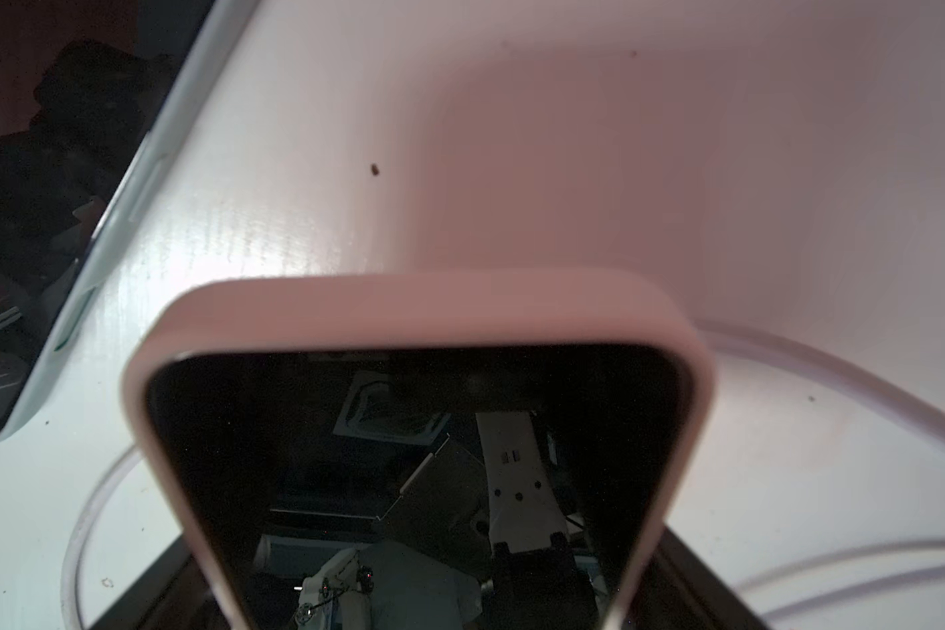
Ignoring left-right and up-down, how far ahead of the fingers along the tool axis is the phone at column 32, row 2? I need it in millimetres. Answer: That'd be 33 millimetres.
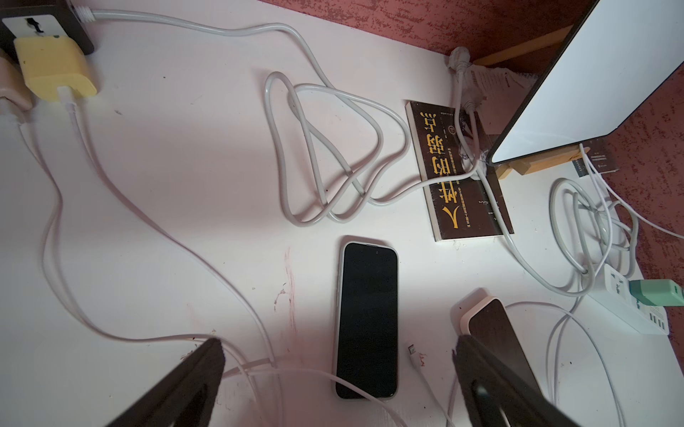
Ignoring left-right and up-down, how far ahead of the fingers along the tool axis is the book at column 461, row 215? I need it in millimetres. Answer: That'd be 243 millimetres.
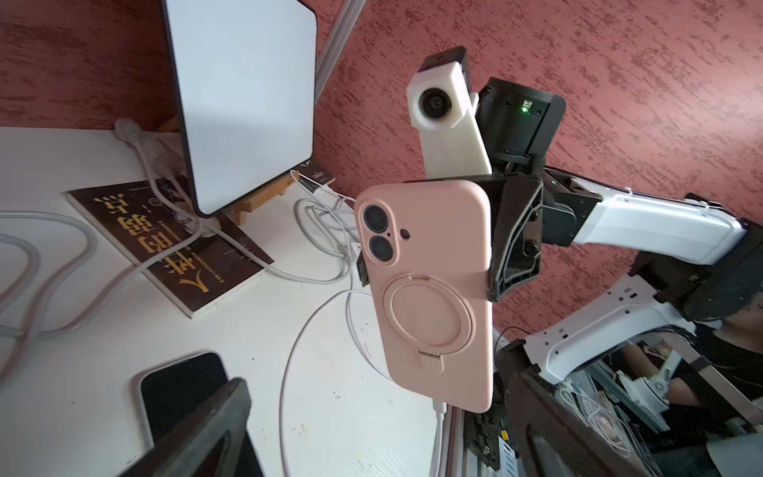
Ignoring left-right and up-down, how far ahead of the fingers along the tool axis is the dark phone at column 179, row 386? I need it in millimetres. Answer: That'd be 110 millimetres.
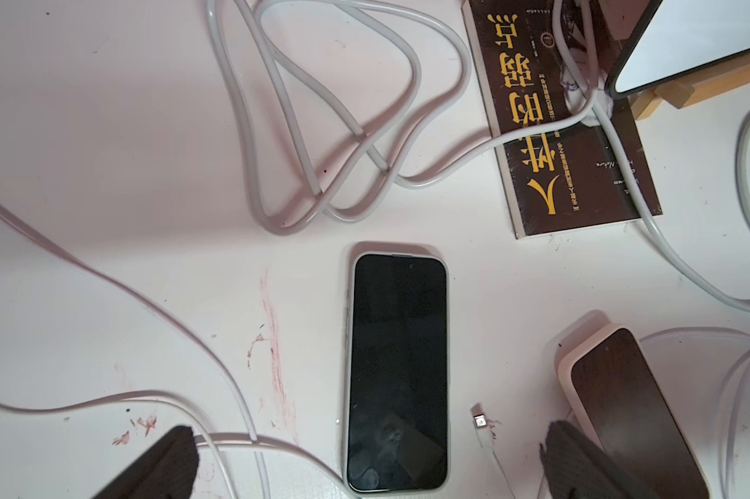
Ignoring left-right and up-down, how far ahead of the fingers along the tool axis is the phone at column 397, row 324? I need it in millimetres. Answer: That'd be 138 millimetres.
